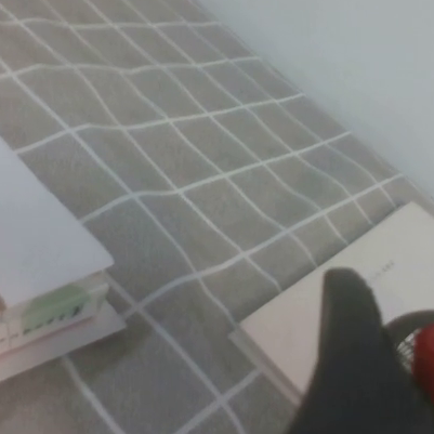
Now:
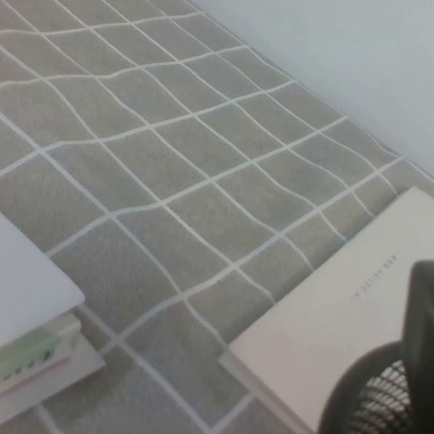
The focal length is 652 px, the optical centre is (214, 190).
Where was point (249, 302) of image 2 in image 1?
[257, 288]
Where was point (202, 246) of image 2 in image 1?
[216, 233]
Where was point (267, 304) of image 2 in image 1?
[274, 292]
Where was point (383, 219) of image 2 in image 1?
[382, 227]
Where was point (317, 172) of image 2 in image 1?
[322, 179]
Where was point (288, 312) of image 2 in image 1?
[294, 300]
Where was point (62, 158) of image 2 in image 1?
[89, 139]
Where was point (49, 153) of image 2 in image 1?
[77, 133]
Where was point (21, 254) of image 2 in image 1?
[56, 217]
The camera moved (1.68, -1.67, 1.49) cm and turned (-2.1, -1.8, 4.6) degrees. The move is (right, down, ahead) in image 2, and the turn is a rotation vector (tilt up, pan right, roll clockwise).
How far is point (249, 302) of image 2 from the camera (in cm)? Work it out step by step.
Match in image 1: (257, 288)
Lens distortion: small
Corrected for the turn = (257, 288) rotated by (2.1, 1.8, -4.6) degrees = (284, 259)
Disparity in y = 259 - 302 = -43 px
Pixels from centre = 259 - 190 = 69 px
Depth = (focal length * move down - pixels from centre * move ahead) / disparity = (652 * (-1.67) - 69 * 1.49) / (-43) = (-1088.84 - 102.81) / (-43) = -1191.65 / (-43) = 27.7 cm
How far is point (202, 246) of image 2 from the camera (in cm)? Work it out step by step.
Match in image 1: (216, 233)
Lens distortion: small
Corrected for the turn = (216, 233) rotated by (2.1, 1.8, -4.6) degrees = (239, 208)
Disparity in y = 208 - 246 = -38 px
Pixels from centre = 208 - 190 = 18 px
Depth = (focal length * move down - pixels from centre * move ahead) / disparity = (652 * (-1.67) - 18 * 1.49) / (-38) = (-1088.84 - 26.82) / (-38) = -1115.66 / (-38) = 29.4 cm
